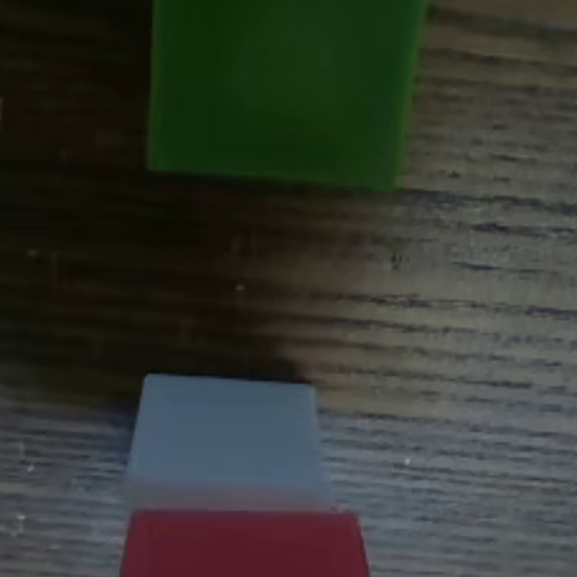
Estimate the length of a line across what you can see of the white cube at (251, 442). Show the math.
True span ≈ 2.5 cm
Endpoints: (133, 442), (319, 442)
Span in the image = 319 - 133 = 186 px
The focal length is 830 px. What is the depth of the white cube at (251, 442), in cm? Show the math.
Depth = focal length * true span / span in the image = 830 * 2.5 / 186 = 11.2 cm
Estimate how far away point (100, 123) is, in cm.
10.8
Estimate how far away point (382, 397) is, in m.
0.127
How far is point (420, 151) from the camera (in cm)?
10.9
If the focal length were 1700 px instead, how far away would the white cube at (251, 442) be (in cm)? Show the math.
Depth = focal length * true span / span in the image = 1700 * 2.5 / 186 = 22.8 cm
